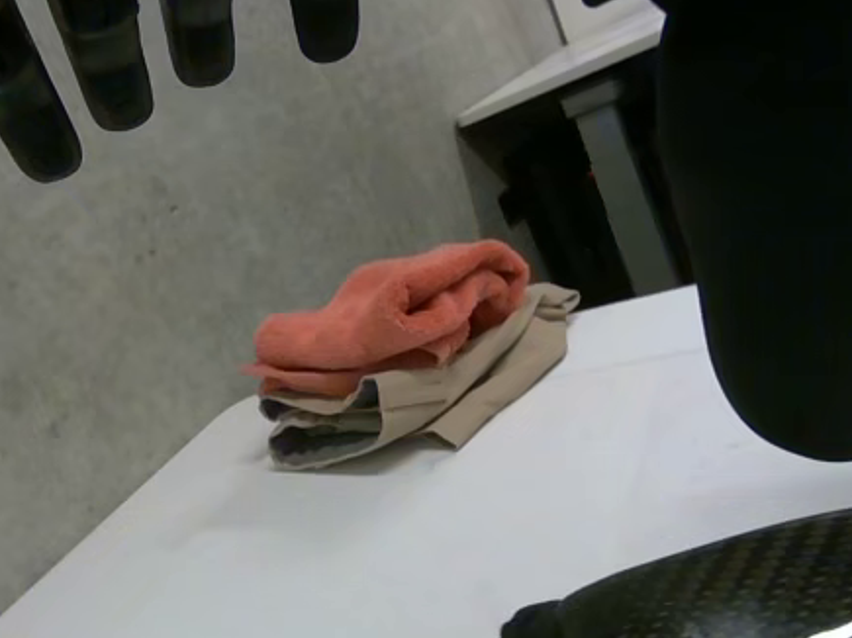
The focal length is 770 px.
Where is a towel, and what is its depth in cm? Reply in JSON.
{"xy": [406, 314], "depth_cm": 56.6}
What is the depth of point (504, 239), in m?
1.79
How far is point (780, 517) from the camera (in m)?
0.36
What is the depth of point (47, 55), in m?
0.84
